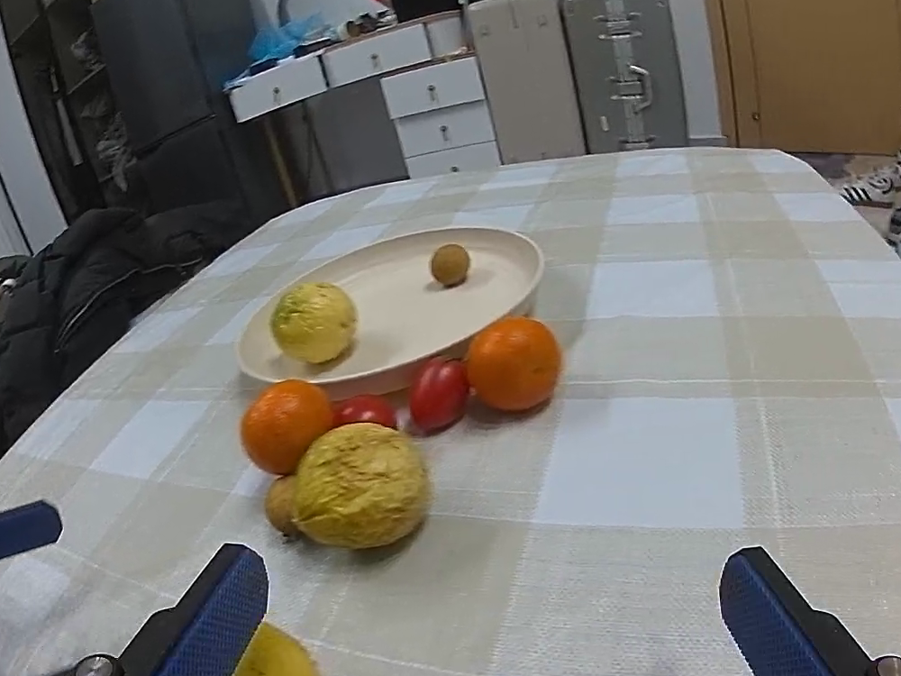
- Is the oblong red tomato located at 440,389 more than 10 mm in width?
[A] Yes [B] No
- A
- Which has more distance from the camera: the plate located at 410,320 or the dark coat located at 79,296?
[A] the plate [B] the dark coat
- B
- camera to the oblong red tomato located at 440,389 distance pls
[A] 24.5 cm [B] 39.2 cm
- A
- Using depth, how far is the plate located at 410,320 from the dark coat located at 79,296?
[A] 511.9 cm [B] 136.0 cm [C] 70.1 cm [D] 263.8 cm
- C
